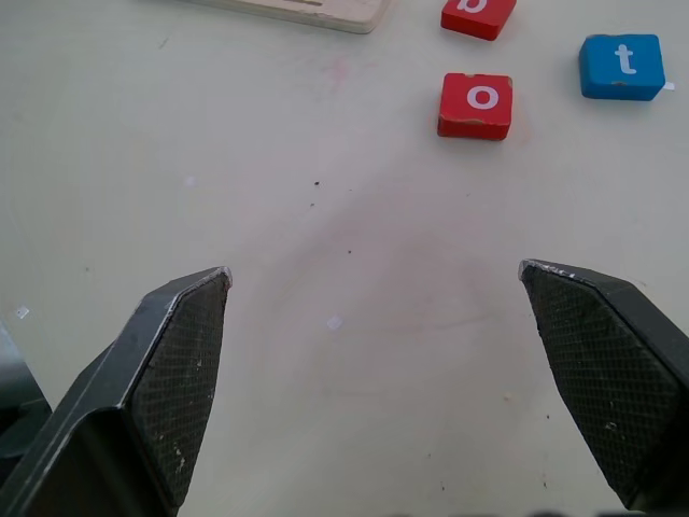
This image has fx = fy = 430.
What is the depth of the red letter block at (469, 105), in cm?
18.4
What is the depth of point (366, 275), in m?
0.17
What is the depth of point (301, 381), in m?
0.15
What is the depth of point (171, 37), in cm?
24.4
